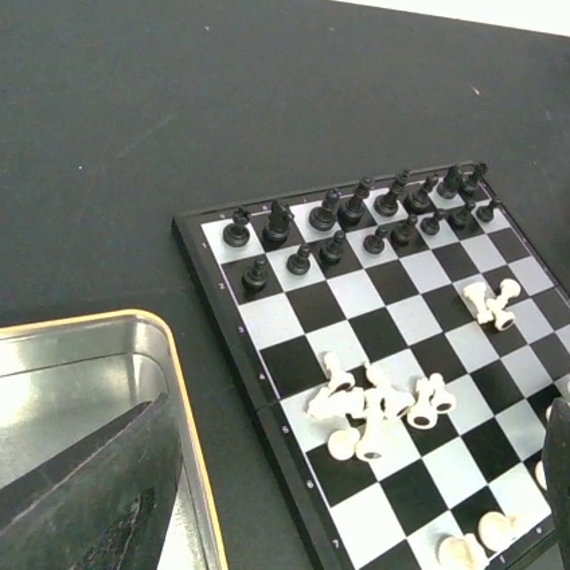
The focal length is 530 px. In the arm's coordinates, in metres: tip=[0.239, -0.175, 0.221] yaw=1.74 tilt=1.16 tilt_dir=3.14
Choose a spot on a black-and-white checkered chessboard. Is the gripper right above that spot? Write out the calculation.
Black-and-white checkered chessboard: at (390, 308)
Where the gripper would land: (224, 561)
Error right in the image ≈ 0.092 m
Error up in the image ≈ 0.163 m
Image right, in the arm's axes = (cos(yaw), sin(yaw)) = (cos(1.74), sin(1.74)) = (-0.168, 0.986)
Image up, in the arm's axes = (-sin(yaw), cos(yaw)) = (-0.986, -0.168)
Move = error right × image right + error up × image up = 0.092 × (-0.168, 0.986) + 0.163 × (-0.986, -0.168) = (-0.176, 0.063) m
Goal = tip + move = (0.239, -0.175) + (-0.176, 0.063) = (0.063, -0.112) m
Length of the move = √((-0.176)² + 0.063²) = 0.187 m
Lined up (within 0.02 m)? 0.187 ≥ 0.02, so no
